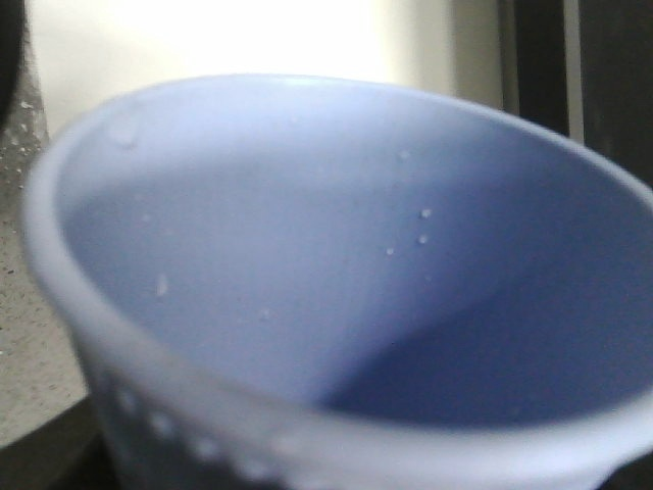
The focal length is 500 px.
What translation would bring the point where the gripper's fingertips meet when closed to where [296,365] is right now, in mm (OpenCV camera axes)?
(-10, 3, 16)

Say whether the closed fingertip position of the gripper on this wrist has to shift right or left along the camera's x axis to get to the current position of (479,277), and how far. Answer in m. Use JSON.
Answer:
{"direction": "right", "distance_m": 0.033}

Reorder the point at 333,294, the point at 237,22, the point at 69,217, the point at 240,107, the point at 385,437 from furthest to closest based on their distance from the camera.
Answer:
the point at 237,22
the point at 333,294
the point at 240,107
the point at 69,217
the point at 385,437

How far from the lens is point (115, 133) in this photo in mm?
92

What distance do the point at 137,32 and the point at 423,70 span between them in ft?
0.629

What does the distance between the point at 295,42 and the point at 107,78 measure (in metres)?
0.132

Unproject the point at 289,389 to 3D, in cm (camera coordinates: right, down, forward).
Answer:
(-1.1, 4.2, 13.7)

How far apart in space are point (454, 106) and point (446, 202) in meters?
0.022

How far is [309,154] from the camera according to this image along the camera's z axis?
0.115 m

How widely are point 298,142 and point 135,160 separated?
35mm

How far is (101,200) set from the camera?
0.090 meters

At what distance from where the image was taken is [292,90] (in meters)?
0.110

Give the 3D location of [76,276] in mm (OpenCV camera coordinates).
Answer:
(-35, 6, 69)

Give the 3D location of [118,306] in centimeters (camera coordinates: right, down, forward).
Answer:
(-4.0, 1.4, 9.5)

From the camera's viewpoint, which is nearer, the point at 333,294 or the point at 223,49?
the point at 333,294

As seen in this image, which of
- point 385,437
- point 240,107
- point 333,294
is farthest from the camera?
point 333,294

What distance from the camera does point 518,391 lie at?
9.4cm

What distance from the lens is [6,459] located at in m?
0.063

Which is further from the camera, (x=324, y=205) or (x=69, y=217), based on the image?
(x=324, y=205)

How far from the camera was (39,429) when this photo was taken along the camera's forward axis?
2.70 inches

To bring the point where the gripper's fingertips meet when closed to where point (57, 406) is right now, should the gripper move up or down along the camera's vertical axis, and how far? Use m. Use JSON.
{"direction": "down", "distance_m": 0.086}

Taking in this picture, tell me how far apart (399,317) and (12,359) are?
29.4 cm

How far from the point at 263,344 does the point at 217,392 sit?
0.063 m

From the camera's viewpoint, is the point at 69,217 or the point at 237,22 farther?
the point at 237,22

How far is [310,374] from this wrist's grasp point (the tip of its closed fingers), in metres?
0.020

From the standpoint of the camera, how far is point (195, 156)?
0.102m

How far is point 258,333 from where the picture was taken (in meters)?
0.125
